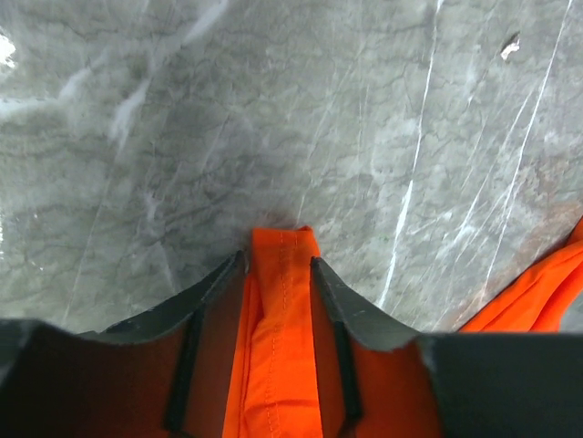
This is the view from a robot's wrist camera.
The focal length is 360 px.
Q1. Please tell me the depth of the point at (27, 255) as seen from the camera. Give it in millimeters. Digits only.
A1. 115

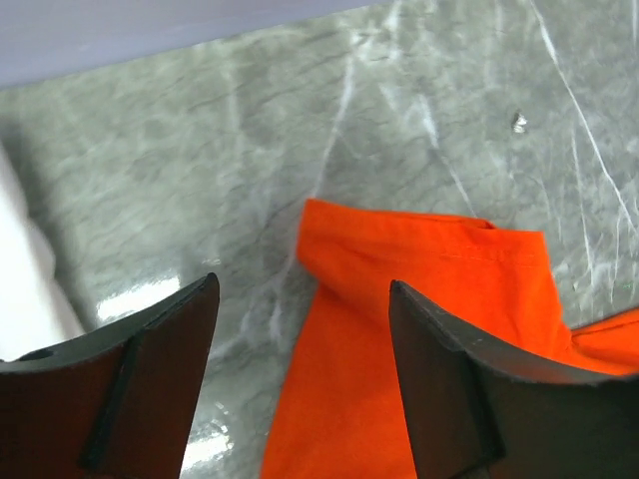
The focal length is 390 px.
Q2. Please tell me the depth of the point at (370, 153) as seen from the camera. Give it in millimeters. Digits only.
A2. 221

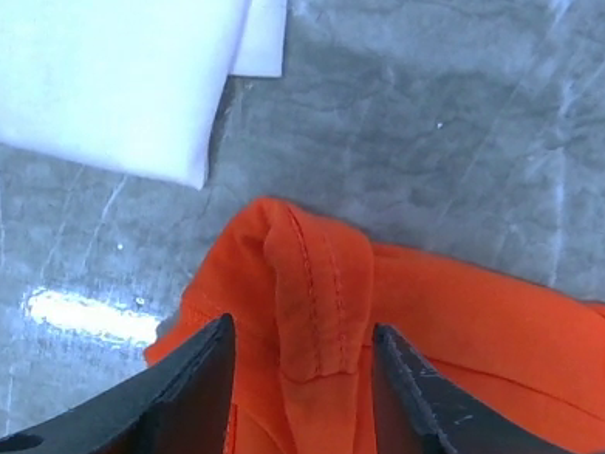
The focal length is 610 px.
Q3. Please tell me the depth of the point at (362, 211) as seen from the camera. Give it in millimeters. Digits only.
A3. 189

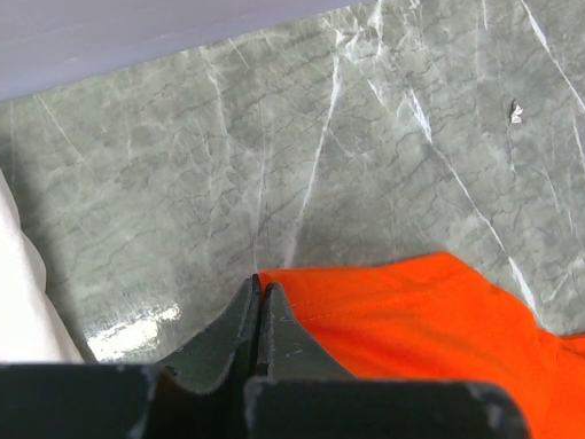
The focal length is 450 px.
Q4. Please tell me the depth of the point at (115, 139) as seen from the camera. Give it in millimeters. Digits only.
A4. 222

